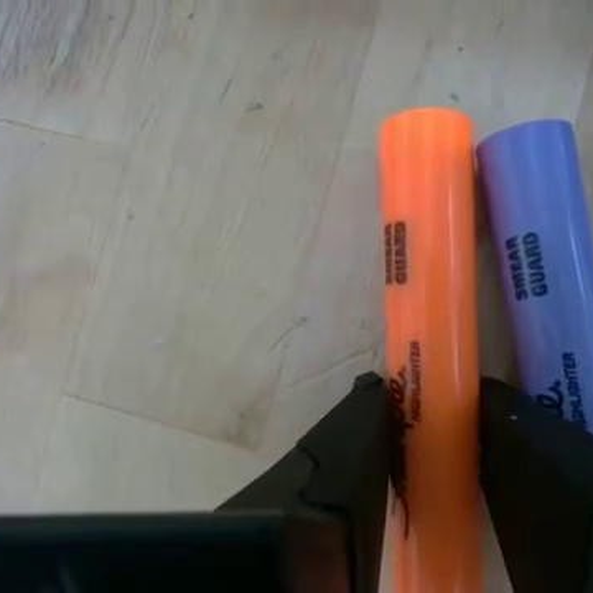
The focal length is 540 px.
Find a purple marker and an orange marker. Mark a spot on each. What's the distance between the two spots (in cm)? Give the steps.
Purple marker: pixel (527, 155), depth: about 9.2 cm
Orange marker: pixel (425, 134), depth: about 9.2 cm
Gap across the image: about 1.8 cm
Depth gap = 9.2 - 9.2 = 0.0 cm
Straight-line distance = sqrt(gap across the image^2 + depth gap^2) = sqrt(1.8^2 + 0.0^2) = 1.8 cm
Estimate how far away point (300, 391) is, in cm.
11.0
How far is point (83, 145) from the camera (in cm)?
11.8
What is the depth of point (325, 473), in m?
0.07
